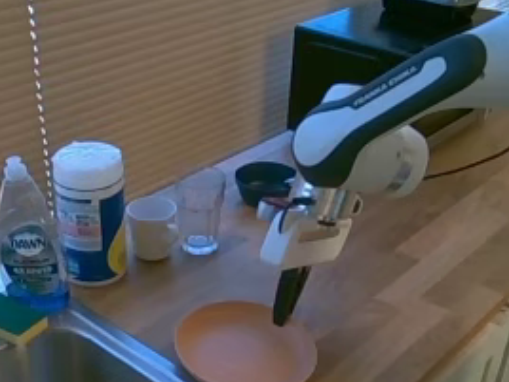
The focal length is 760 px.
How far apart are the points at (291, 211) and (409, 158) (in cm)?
16.0
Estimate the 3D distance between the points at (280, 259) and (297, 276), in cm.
8.9
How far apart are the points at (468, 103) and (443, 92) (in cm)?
3.2
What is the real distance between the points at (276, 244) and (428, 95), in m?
0.284
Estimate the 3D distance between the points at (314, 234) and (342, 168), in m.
0.184
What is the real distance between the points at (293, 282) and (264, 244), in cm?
9.9
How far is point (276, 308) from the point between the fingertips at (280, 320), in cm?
2.1
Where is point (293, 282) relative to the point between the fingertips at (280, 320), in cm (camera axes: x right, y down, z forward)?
1.2, -5.7, -3.8
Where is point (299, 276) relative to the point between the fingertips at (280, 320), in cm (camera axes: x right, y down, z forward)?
2.1, -6.5, -3.4
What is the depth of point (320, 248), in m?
1.079
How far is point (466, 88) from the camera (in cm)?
77.8
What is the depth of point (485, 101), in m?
0.788
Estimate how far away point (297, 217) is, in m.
0.990
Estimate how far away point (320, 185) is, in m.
0.912
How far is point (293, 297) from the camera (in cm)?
108.8
